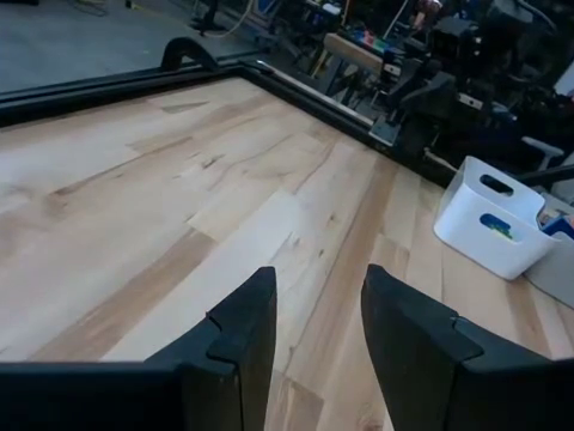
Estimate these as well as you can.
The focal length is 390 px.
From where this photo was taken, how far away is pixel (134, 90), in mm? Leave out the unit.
509
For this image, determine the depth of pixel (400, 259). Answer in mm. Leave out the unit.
456
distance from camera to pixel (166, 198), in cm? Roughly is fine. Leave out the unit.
37
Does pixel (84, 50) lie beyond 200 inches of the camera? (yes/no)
no
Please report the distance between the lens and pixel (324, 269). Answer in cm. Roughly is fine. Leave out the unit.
38
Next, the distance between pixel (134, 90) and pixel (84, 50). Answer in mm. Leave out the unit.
2959
